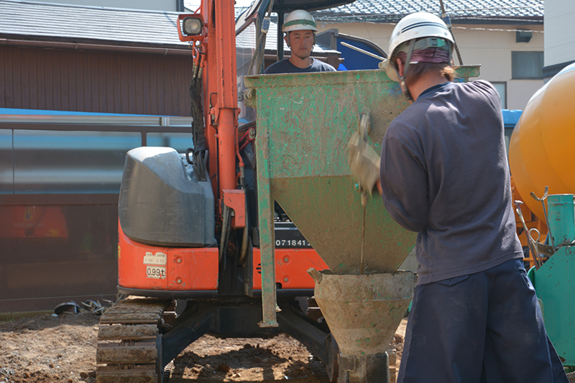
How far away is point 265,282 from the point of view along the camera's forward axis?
3.02m

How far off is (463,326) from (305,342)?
2.73 m

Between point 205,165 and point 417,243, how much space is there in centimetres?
260

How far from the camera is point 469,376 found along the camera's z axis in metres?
1.92

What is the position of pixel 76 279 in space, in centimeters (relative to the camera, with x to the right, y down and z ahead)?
(-286, 120, 782)

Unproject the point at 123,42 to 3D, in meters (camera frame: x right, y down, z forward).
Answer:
(-2.74, -2.50, 9.68)

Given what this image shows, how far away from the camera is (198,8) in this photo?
16.6 feet

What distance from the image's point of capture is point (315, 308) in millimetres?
5461

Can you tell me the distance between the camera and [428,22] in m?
2.12

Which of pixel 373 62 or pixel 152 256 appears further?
pixel 373 62

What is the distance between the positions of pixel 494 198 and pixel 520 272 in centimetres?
27

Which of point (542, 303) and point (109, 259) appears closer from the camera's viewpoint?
point (542, 303)

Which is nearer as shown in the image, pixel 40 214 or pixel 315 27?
pixel 315 27

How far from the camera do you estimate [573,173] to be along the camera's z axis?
439 centimetres

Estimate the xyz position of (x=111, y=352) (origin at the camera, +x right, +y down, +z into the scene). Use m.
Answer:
(-1.17, 1.06, 3.82)

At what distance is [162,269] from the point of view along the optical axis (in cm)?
409

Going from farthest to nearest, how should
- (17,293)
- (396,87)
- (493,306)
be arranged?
(17,293) > (396,87) > (493,306)

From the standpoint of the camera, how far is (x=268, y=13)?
4359mm

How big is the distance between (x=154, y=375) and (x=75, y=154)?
193 inches

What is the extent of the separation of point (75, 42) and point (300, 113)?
7.62 m

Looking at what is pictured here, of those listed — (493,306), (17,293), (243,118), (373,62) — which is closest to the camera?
(493,306)

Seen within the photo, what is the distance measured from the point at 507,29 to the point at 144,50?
14523 mm

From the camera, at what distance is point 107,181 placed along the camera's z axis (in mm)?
8023
